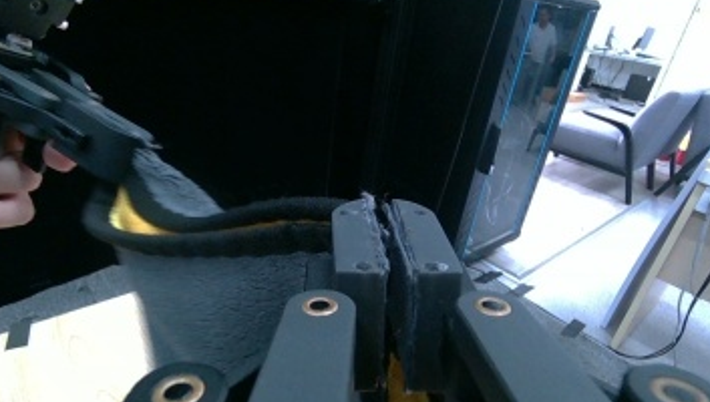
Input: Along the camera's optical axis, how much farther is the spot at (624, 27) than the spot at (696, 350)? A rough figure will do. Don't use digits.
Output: Two hundred twenty-nine centimetres.
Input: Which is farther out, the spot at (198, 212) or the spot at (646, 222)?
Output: The spot at (646, 222).
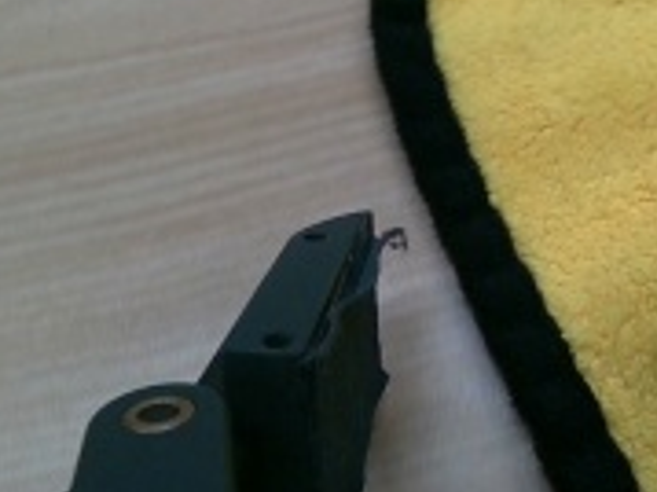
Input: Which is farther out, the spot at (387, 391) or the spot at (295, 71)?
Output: The spot at (295, 71).
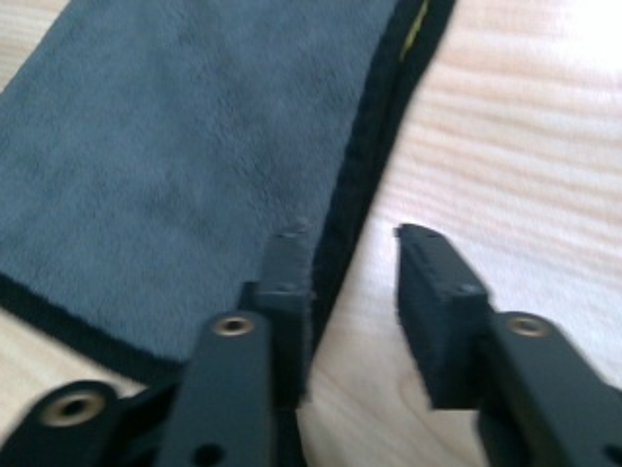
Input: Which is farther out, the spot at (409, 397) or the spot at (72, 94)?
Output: The spot at (72, 94).
